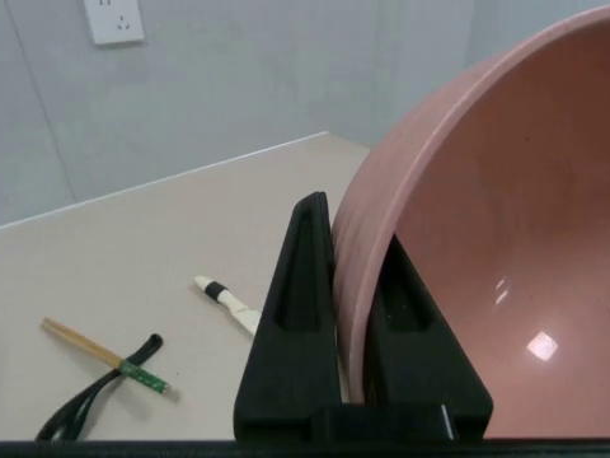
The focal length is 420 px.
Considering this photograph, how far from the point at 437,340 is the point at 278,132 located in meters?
0.95

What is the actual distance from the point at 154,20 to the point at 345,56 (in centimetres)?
47.4

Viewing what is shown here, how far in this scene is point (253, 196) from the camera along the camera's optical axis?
2.661 feet

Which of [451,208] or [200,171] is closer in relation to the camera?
[451,208]

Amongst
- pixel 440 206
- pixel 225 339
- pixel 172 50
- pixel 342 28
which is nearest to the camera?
pixel 440 206

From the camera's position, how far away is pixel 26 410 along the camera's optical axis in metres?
0.40

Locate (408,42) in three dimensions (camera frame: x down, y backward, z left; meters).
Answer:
(-0.511, -1.145, -0.286)

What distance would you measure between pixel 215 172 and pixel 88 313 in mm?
437

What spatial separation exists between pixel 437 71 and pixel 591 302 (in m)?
1.28

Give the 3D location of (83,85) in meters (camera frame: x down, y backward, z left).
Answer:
(-0.232, -0.677, 0.359)

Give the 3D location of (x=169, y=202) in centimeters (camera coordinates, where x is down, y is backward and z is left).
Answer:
(-4.8, -78.5, 25.4)

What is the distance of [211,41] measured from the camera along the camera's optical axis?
2.580 ft

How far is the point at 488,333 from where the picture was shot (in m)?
0.15

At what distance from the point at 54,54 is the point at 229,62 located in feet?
1.01

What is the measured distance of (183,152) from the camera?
2.756 ft

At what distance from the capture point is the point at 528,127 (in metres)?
0.13

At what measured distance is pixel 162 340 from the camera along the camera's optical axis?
18.78 inches

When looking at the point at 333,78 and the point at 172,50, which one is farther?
the point at 333,78

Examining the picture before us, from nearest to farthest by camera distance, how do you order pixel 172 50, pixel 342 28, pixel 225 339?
pixel 225 339 < pixel 172 50 < pixel 342 28

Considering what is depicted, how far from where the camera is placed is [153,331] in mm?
495

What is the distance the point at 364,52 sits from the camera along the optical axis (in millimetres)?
1051

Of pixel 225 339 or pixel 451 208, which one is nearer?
pixel 451 208

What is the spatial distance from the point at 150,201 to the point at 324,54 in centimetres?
52.4
